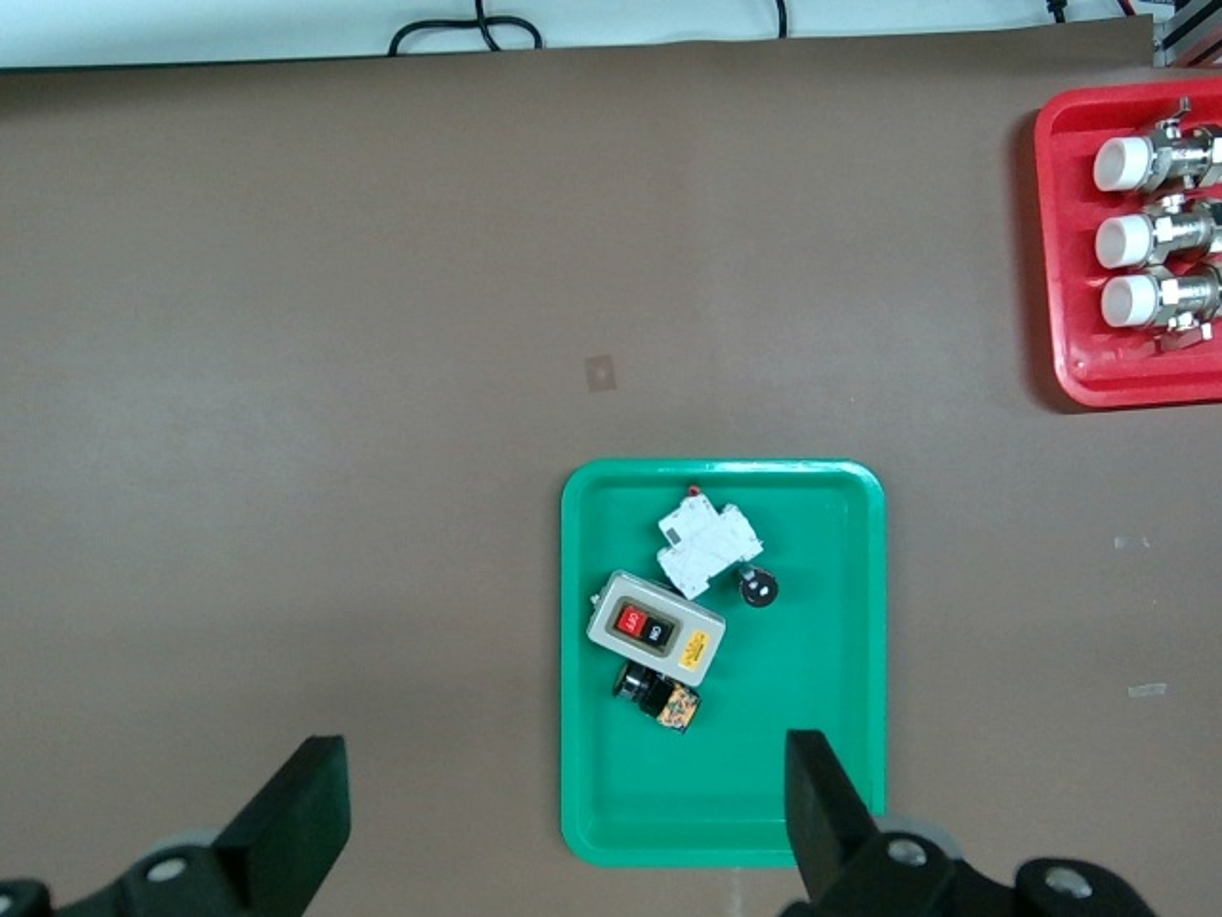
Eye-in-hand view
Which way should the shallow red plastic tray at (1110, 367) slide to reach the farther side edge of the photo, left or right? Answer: left
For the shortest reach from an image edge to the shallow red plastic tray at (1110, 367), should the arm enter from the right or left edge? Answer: right
